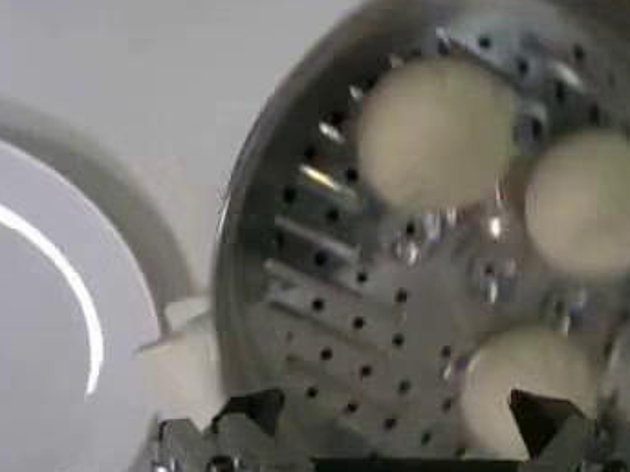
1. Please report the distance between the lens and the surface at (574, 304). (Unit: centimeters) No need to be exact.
Maybe 34 cm.
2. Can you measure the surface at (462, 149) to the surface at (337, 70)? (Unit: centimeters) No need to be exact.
It's about 7 cm.
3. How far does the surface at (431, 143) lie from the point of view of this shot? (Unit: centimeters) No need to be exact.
It's about 28 cm away.
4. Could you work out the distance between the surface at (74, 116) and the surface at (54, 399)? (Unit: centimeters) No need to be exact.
My estimate is 21 cm.
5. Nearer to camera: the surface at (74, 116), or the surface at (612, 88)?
It looks like the surface at (612, 88) is nearer.
